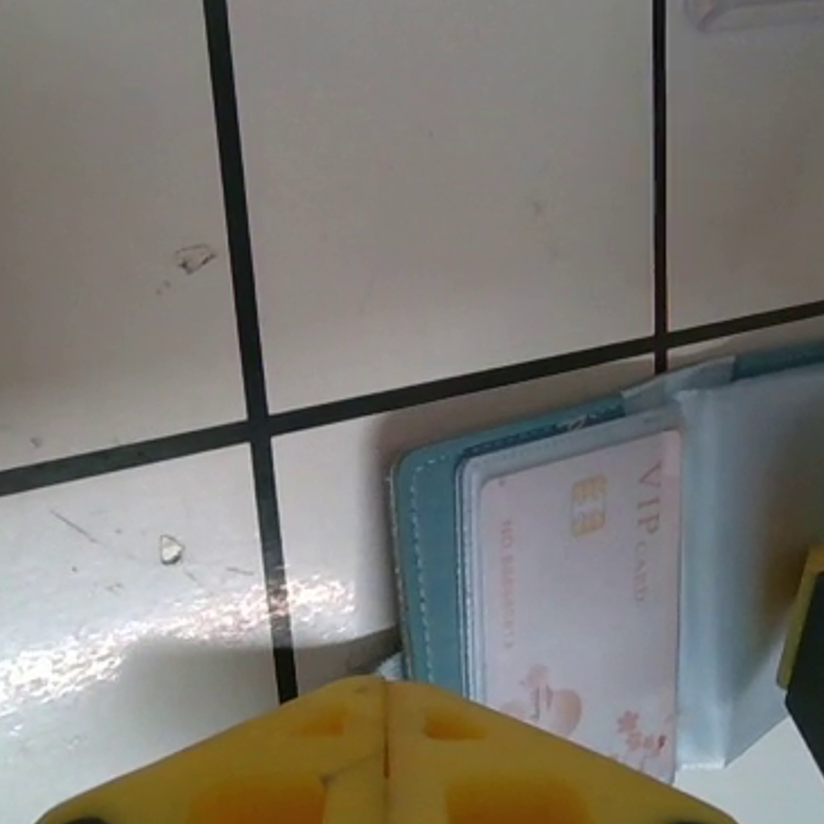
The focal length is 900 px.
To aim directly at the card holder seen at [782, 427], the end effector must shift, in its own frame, down.
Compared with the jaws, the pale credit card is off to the right.
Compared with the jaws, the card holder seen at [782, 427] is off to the right.
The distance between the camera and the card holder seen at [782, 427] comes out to 22.4 cm.
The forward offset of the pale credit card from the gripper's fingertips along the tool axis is 8.3 cm.
